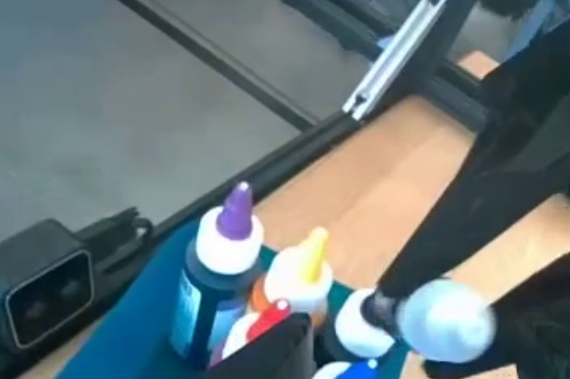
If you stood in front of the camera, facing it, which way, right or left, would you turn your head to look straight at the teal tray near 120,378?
Right.

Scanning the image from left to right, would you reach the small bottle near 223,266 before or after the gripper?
Before.

